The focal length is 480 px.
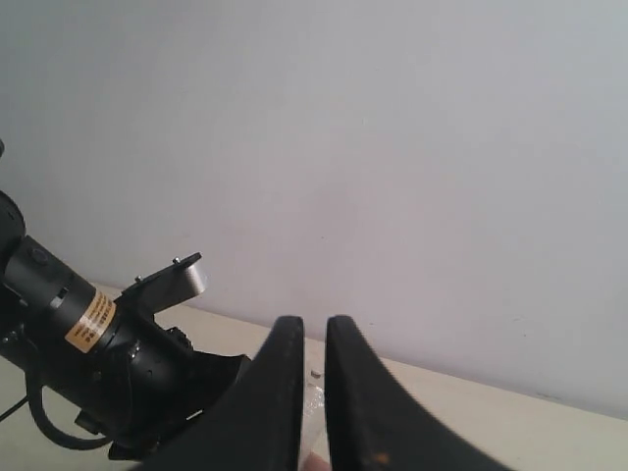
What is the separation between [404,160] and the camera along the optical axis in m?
0.66

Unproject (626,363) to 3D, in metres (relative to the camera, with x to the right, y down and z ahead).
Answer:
(0.413, 0.193, 0.641)

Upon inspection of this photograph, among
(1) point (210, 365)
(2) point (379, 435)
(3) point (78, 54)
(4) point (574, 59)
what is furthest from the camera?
(3) point (78, 54)

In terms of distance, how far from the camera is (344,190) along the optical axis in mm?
696

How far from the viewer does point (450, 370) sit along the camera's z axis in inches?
28.18

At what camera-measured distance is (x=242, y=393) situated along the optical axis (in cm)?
8.1

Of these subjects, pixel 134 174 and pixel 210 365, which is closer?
pixel 210 365

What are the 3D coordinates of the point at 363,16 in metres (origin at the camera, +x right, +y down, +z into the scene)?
(0.066, -0.260, 0.631)

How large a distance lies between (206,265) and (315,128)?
29.4 centimetres

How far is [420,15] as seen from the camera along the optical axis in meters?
0.61

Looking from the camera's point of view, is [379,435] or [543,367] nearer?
[379,435]

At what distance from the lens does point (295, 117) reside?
69.1 cm

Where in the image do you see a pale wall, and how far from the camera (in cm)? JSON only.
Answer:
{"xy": [393, 146], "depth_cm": 66.1}

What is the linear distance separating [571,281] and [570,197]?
11.1 cm

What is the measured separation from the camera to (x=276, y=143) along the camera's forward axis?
0.71 m

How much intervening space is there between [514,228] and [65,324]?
1.784ft

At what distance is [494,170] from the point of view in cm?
63.0

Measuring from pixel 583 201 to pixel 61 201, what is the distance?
0.81 m
